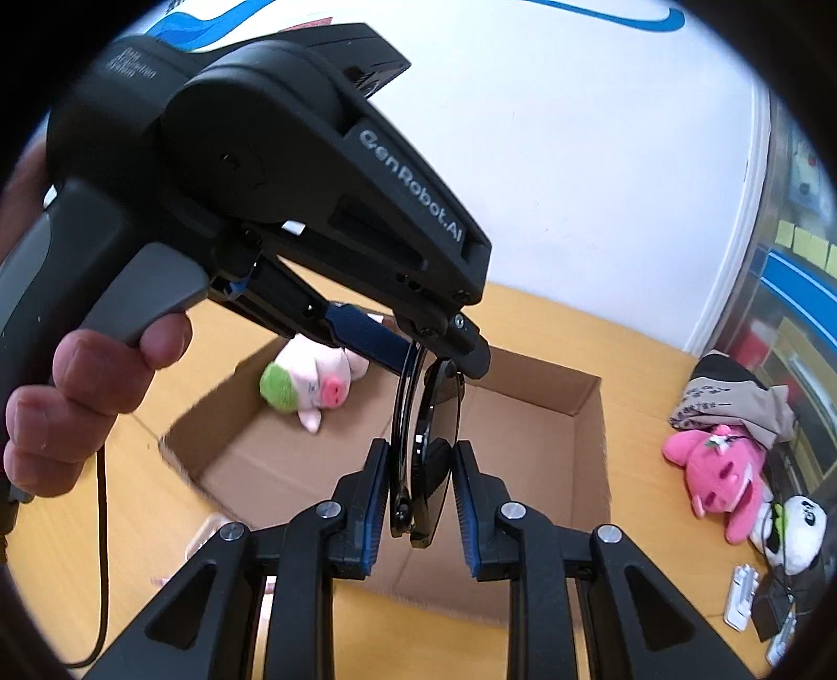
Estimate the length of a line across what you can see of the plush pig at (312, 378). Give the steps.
Actual size ≈ 9.8 cm
Opposite edges: (279, 353), (344, 401)
Size in pixels = √((344 - 279)² + (401 - 353)²) = 81 px
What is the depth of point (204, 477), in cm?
29.1
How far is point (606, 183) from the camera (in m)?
0.618
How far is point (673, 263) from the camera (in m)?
0.654
